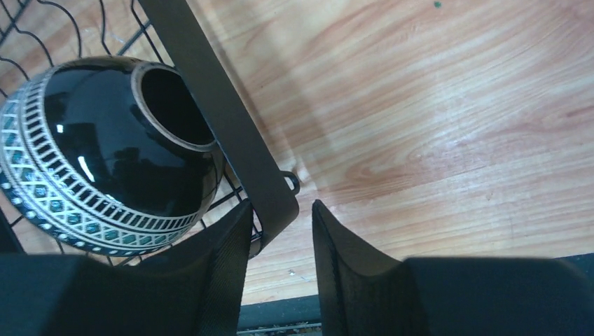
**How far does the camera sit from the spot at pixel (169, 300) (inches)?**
About 2.1 inches

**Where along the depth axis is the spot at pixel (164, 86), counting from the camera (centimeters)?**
About 14.9 centimeters

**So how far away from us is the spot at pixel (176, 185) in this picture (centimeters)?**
About 14.3 centimeters

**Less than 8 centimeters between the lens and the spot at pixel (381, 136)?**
No

